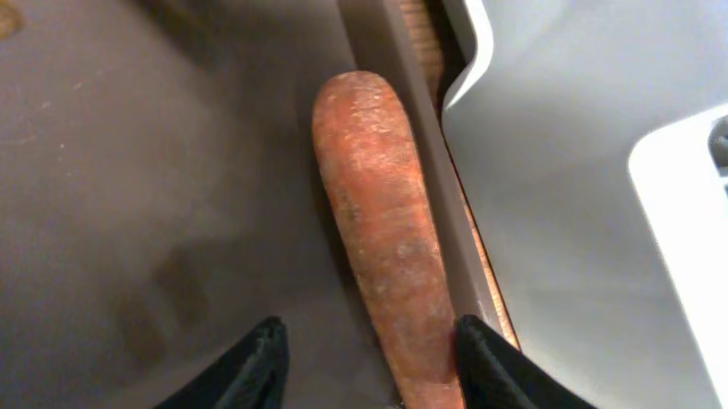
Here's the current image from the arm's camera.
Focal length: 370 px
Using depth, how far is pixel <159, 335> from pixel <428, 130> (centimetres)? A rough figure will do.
10 centimetres

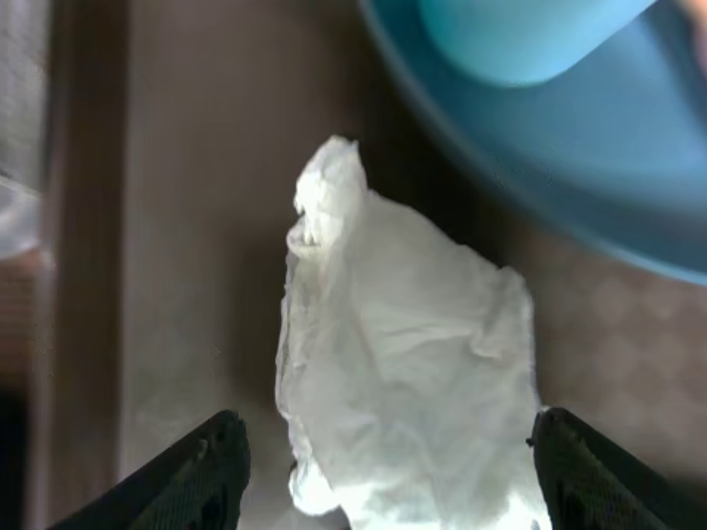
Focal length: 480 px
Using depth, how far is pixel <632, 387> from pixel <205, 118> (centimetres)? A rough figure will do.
15 centimetres

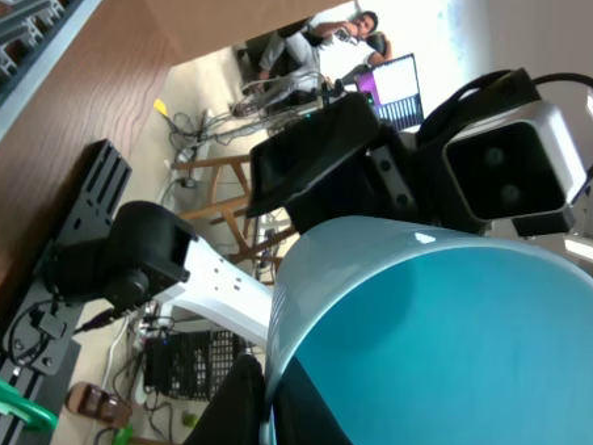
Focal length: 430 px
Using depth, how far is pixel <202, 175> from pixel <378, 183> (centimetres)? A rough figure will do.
253 centimetres

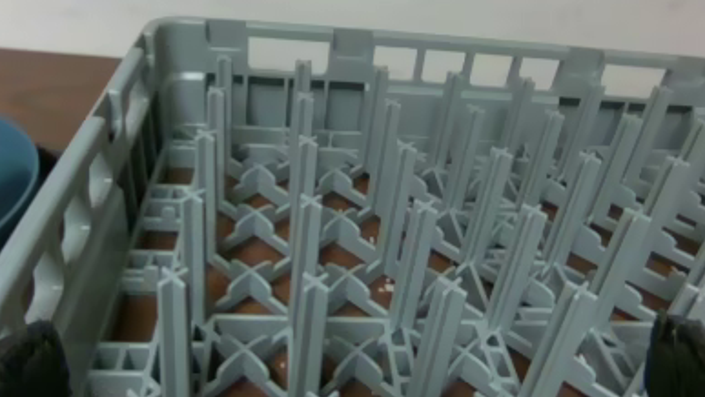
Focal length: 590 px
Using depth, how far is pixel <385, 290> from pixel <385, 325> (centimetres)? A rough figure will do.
3 centimetres

